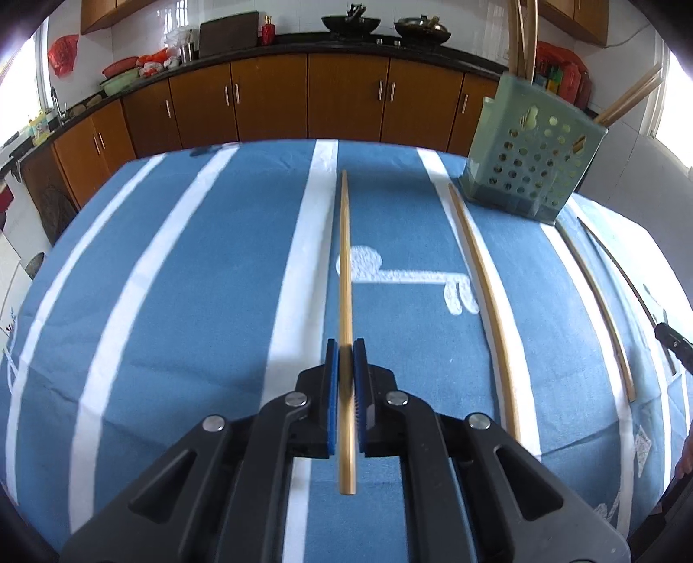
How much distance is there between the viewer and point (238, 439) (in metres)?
0.062

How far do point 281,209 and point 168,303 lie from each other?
0.117 m

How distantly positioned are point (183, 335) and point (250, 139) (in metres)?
1.368

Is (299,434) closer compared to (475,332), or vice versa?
(299,434)

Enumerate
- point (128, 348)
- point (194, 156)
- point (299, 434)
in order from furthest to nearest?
point (194, 156), point (128, 348), point (299, 434)

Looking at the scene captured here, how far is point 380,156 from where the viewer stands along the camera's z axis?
287 millimetres

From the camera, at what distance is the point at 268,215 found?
8.14 inches

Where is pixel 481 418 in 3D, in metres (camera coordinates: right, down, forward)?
(0.039, 0.039, 0.063)

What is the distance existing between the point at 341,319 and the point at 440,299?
0.231 ft

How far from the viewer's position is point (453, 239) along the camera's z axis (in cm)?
20.3

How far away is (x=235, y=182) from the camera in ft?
0.780

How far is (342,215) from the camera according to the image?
0.625 feet

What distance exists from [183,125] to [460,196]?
149.4 cm

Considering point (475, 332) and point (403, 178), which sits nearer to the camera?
point (475, 332)

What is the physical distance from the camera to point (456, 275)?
17.8cm

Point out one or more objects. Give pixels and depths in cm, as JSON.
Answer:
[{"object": "pale green perforated utensil holder", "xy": [531, 160], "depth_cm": 19.0}, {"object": "wooden chopstick", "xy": [344, 260], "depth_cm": 15.9}]

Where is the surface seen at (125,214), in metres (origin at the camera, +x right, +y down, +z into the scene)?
(-0.240, -0.074, 0.208)

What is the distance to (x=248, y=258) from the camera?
0.176 m
